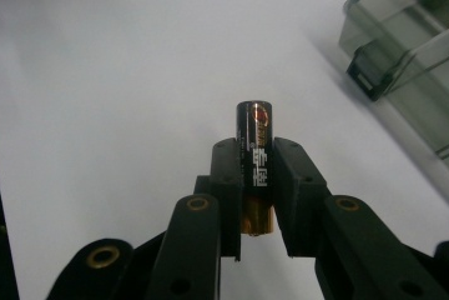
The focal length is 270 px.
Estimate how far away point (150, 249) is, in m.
0.062
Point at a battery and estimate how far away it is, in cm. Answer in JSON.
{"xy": [253, 110], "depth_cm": 9.4}
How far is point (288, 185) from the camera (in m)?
0.078
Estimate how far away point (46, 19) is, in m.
0.244
